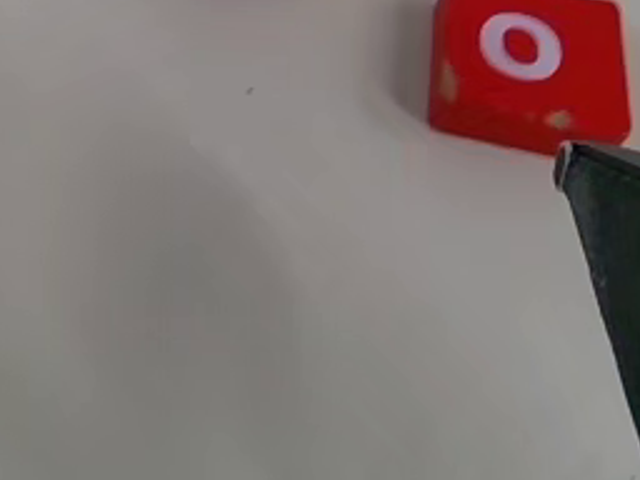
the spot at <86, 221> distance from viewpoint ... 149 mm
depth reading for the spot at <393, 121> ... 172 mm
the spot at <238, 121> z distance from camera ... 165 mm
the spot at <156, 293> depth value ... 146 mm
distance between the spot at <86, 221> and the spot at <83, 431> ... 32 mm
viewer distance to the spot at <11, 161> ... 150 mm
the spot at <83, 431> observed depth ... 135 mm
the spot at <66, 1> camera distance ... 168 mm
